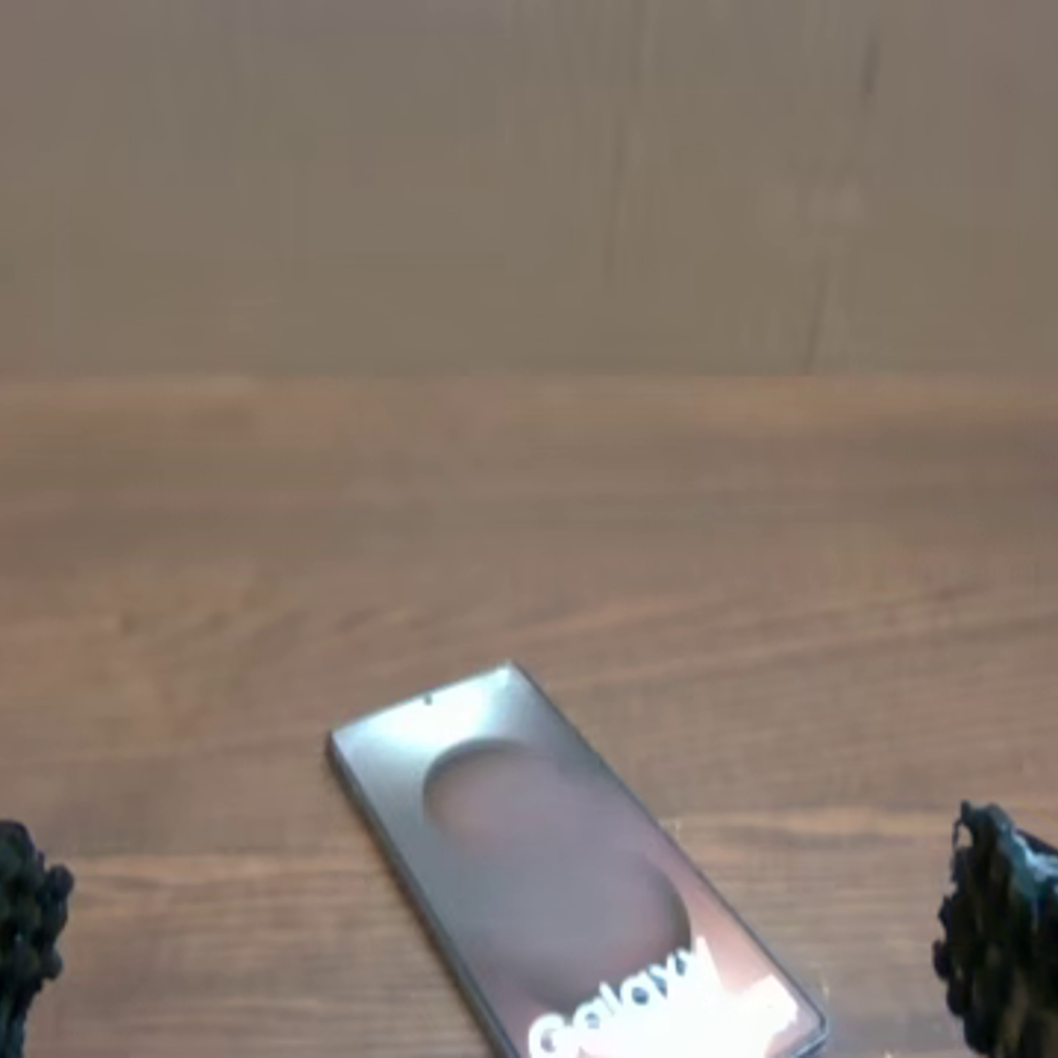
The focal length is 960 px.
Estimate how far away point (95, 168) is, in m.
0.537
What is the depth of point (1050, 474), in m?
0.536
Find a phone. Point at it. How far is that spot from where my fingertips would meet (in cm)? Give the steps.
Where the fingertips would meet: at (498, 869), depth ~ 9.5 cm
Phone: at (612, 968), depth ~ 26.0 cm
Forward = object depth - fingertip depth = 26.0 - 9.5 = 16.5 cm
Right of the fingertips ~ 3.0 cm
Down from the fingertips ~ 8.6 cm
Total distance = sqrt(forward**2 + right**2 + down**2) = sqrt(16.5**2 + 3.0**2 + 8.6**2) = 18.8 cm
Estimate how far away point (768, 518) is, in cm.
48.2
